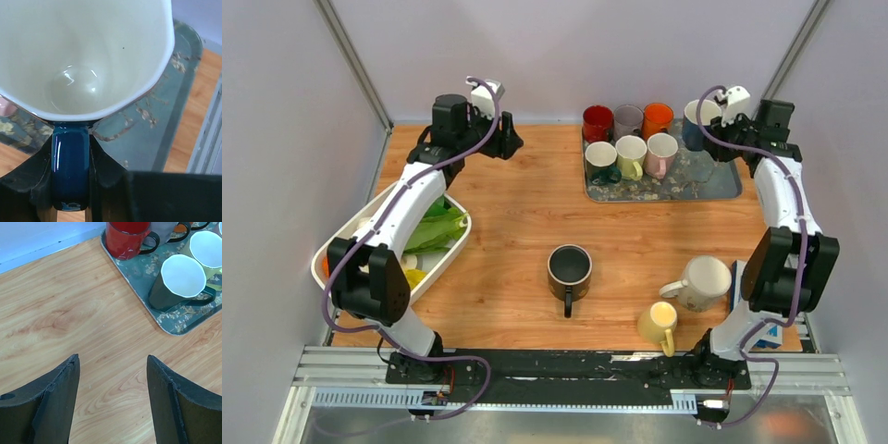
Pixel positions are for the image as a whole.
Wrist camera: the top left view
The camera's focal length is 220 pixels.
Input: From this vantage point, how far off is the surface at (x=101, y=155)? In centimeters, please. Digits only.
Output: 10.3
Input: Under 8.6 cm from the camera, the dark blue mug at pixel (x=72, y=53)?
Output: no
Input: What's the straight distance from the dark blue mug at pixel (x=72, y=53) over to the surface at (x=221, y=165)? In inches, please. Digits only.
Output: 14.8
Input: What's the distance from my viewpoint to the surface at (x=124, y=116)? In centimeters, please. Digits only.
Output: 36.7
